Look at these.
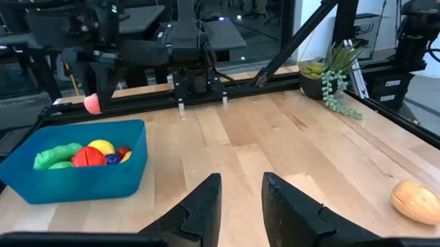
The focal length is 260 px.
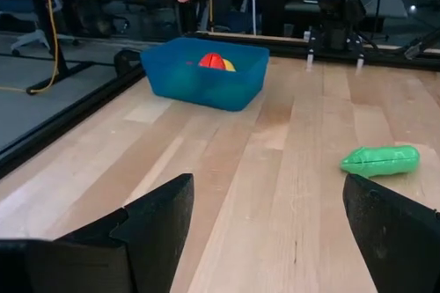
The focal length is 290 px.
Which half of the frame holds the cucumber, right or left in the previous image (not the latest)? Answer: left
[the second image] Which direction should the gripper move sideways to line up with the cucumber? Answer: right
